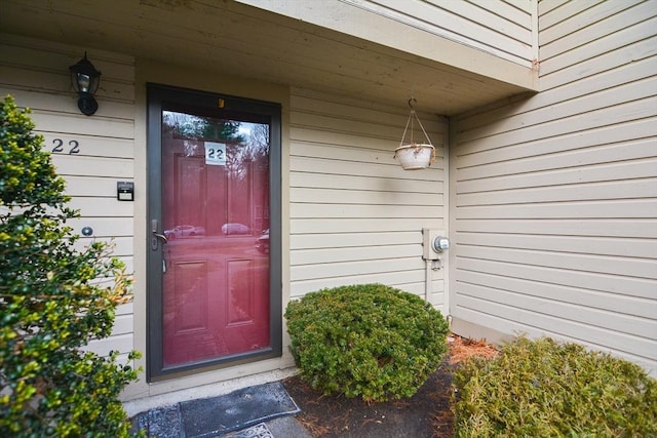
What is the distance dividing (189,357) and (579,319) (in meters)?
3.10

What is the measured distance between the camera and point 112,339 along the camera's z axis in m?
2.17

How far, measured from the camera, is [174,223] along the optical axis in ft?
7.89

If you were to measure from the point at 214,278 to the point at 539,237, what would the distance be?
282 centimetres

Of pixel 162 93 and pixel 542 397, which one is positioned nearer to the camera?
pixel 542 397

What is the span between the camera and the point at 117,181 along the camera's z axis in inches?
85.9

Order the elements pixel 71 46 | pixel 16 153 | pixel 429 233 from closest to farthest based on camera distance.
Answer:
1. pixel 16 153
2. pixel 71 46
3. pixel 429 233

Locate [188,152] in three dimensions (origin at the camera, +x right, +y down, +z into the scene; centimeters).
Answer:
(-109, -52, 246)

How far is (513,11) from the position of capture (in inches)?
108

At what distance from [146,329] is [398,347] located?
1.75 meters

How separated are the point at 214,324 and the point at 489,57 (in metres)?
3.12

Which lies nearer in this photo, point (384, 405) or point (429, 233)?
point (384, 405)

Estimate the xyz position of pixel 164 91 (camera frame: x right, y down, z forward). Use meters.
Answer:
(-1.20, -0.93, 2.31)

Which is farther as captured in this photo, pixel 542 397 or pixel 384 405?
pixel 384 405

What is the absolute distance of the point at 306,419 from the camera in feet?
6.75

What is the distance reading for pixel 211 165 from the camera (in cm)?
254

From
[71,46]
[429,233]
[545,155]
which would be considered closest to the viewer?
[71,46]

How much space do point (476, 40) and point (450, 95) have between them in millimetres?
539

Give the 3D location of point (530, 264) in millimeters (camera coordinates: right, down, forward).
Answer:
(1826, 409, 2867)

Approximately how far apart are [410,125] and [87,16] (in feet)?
9.06

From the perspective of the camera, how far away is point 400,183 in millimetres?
3303

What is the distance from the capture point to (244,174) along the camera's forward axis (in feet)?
8.72

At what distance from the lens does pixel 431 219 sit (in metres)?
3.53
